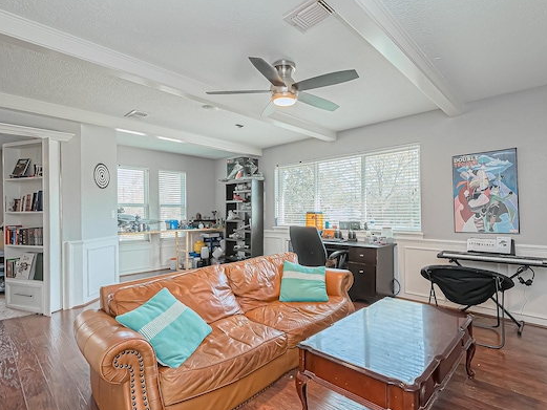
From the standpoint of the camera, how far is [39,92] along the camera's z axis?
3304mm

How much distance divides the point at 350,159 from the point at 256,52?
2881mm

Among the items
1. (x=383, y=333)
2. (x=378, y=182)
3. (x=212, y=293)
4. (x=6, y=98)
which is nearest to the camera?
(x=383, y=333)

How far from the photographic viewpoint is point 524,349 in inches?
110

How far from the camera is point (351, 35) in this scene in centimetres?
236

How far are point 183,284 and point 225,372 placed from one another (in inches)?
30.7

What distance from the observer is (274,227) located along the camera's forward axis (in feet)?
20.1

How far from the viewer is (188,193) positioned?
709 centimetres

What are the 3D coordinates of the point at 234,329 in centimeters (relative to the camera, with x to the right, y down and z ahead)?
(-28, 91, 217)

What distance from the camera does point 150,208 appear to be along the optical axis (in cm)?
640

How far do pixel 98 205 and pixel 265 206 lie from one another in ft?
10.1

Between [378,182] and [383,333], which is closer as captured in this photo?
[383,333]

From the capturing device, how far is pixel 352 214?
196 inches

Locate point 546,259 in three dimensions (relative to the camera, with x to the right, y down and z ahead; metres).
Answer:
(2.83, 0.57, 3.21)

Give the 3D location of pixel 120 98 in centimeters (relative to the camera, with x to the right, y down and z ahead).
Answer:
(-181, -126, 353)

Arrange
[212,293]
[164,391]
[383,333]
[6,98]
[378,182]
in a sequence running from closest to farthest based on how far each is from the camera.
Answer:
1. [164,391]
2. [383,333]
3. [212,293]
4. [6,98]
5. [378,182]

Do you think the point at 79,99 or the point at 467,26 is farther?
the point at 79,99

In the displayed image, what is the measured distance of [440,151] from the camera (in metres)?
4.05

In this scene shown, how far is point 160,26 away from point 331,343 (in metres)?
2.47

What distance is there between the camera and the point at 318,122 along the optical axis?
4.57 m

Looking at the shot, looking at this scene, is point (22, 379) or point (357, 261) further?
point (357, 261)

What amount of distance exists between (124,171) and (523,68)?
6243 mm

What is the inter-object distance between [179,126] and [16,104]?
1966 mm
